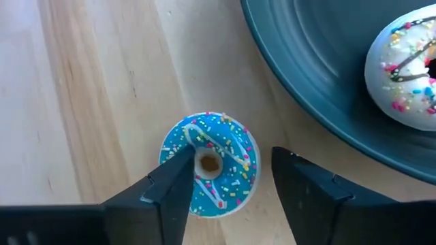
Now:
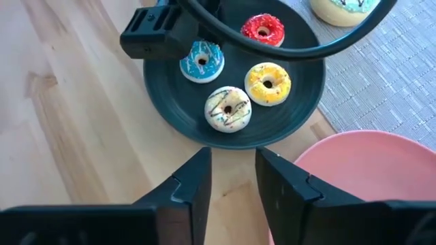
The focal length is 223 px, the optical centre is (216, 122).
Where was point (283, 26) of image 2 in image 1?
out of view
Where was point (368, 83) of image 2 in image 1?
out of view
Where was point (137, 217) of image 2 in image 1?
on the gripper
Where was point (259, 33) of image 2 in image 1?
out of view
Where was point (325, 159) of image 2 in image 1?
out of view
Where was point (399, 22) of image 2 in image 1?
out of view
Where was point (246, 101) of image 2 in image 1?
out of view
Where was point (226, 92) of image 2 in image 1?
out of view
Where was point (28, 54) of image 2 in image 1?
out of view
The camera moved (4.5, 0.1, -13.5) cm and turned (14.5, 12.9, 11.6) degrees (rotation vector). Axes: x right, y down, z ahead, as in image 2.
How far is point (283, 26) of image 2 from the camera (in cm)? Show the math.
In image 1: out of view, so can't triangulate
Depth ≈ 25.7 cm
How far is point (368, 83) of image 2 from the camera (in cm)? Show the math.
In image 1: out of view, so can't triangulate
Depth ≈ 26.3 cm
